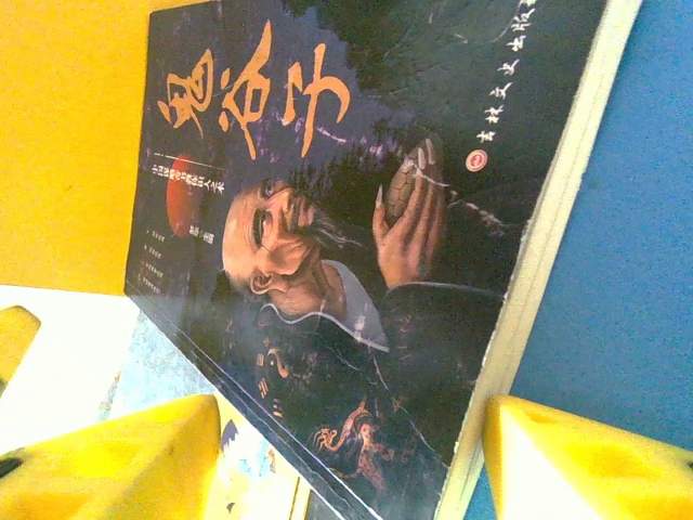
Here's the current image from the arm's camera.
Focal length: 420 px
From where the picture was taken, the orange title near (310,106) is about 139mm away.
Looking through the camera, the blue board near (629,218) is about 88mm away.
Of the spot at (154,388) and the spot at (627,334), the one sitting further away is the spot at (154,388).
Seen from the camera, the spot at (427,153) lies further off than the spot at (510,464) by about 26mm.
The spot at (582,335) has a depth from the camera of 90mm.
